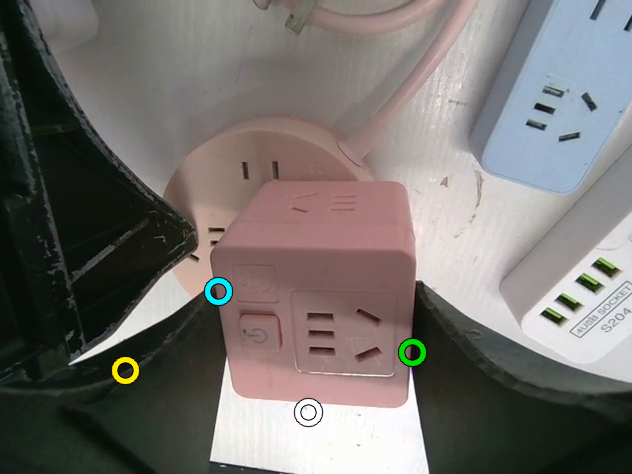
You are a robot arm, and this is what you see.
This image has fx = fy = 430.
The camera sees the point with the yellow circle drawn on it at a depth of 8 centimeters.
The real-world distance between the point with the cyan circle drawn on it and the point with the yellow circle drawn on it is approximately 5 centimeters.
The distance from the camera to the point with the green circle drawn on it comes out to 14 centimeters.
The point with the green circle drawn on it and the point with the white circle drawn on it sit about 16 centimeters from each other.
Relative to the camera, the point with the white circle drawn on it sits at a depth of 27 centimeters.
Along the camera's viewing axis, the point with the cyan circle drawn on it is 13 centimeters out.
